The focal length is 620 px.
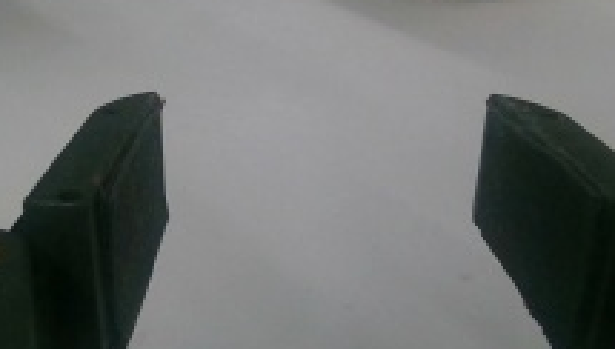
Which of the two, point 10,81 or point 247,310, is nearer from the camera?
point 247,310

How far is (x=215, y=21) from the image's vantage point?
257 millimetres

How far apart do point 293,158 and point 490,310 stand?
0.076 meters

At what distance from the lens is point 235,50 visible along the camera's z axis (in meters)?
0.244

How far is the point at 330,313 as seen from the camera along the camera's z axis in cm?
16.9

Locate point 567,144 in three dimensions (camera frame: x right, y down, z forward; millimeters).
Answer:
(35, -4, 86)

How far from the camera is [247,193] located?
0.646 ft

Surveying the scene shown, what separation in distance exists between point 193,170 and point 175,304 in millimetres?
49

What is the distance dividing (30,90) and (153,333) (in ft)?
0.392

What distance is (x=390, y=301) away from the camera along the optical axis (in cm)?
17.1

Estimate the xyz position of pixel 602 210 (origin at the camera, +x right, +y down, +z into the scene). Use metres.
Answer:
(0.034, 0.004, 0.075)

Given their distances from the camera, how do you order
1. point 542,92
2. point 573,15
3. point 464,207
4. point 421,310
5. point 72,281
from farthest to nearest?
point 573,15 → point 542,92 → point 464,207 → point 421,310 → point 72,281

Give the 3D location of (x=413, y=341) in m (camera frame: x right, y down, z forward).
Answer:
(0.026, 0.042, 0.164)

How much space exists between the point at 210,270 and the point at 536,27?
161 millimetres

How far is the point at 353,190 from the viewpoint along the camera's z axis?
0.644 feet

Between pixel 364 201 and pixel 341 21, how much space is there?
0.307 ft

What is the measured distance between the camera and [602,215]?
75 millimetres

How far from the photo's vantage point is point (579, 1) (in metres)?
0.258

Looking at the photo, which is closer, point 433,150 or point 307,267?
point 307,267

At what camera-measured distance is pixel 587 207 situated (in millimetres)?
77

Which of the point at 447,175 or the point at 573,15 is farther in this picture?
the point at 573,15

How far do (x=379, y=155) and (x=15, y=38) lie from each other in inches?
6.48

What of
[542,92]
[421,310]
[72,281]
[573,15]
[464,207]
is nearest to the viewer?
[72,281]
